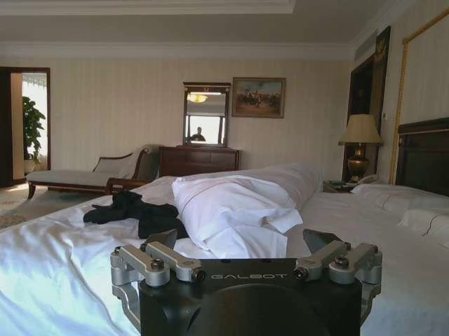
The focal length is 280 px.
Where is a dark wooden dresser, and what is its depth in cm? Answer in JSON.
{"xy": [181, 160], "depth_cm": 393.7}
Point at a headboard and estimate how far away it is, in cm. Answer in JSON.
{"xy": [423, 160], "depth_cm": 207.3}
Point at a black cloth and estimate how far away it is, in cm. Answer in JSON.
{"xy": [156, 218], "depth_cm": 97.1}
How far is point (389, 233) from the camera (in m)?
1.226
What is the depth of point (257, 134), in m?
4.242
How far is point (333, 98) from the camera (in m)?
4.059
